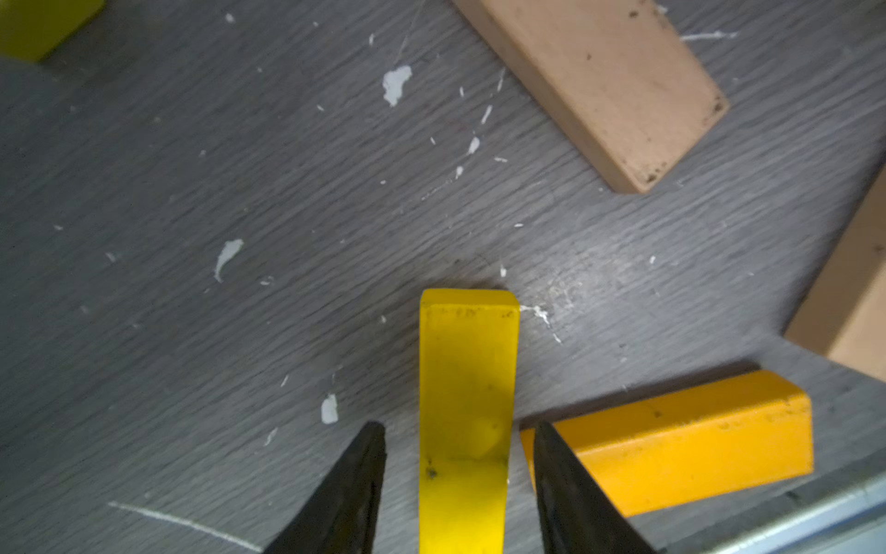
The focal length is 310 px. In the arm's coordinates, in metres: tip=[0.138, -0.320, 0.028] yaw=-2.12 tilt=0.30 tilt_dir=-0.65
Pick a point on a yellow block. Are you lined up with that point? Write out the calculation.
Yellow block: at (467, 384)
Where the gripper would land: (451, 439)
Offset right in the picture ≈ 0.005 m
Offset up in the picture ≈ 0.017 m
Picture right, in the arm's axes = (cos(yaw), sin(yaw)) = (cos(-2.12), sin(-2.12)) = (-0.522, -0.853)
Picture up, in the arm's axes = (-sin(yaw), cos(yaw)) = (0.853, -0.522)
Move = offset right × picture right + offset up × picture up = 0.005 × (-0.522, -0.853) + 0.017 × (0.853, -0.522) = (0.012, -0.013) m
Goal = tip + move = (0.138, -0.320) + (0.012, -0.013) = (0.150, -0.333) m
Distance to move = √(0.012² + (-0.013)²) = 0.018 m
Lined up (within 0.02 m)? 0.018 < 0.02, so yes
